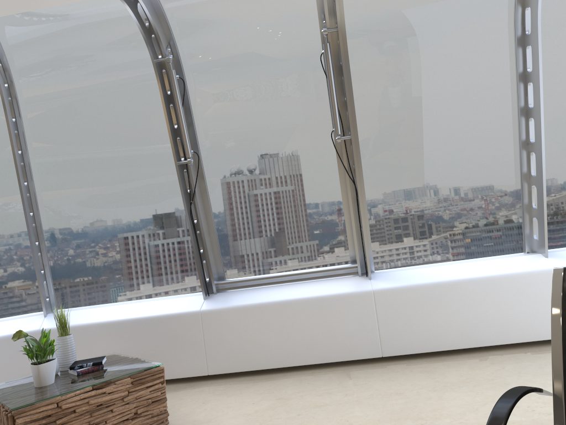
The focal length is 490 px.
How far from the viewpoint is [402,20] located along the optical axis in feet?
13.5

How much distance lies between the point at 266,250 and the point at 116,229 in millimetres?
1488

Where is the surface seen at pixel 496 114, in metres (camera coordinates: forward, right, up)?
(4.30, 1.87, 0.86)

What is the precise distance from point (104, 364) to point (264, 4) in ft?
10.2

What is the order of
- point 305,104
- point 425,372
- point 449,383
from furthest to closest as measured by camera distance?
1. point 305,104
2. point 425,372
3. point 449,383

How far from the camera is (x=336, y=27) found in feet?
12.9

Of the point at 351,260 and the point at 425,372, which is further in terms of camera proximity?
the point at 351,260

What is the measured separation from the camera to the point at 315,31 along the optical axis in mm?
4188

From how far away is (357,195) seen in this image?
428 cm

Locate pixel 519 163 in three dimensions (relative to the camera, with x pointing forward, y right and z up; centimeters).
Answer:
(439, 212, 44)

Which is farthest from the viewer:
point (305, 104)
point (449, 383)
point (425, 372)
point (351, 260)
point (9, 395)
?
point (351, 260)

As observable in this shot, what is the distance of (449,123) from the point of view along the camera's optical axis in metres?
4.35

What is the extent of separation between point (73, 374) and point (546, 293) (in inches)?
147

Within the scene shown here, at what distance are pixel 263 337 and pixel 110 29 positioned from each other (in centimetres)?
295

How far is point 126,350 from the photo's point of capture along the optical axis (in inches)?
175

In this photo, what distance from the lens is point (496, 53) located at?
418cm

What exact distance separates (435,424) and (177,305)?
101 inches

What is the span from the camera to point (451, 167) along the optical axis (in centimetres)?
444

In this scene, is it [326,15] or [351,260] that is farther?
[351,260]

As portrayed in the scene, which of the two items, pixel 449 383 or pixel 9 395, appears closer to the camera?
pixel 9 395

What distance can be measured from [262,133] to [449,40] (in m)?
1.79

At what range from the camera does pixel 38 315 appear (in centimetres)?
483

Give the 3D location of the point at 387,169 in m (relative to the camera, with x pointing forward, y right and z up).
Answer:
(4.49, 0.96, 0.39)
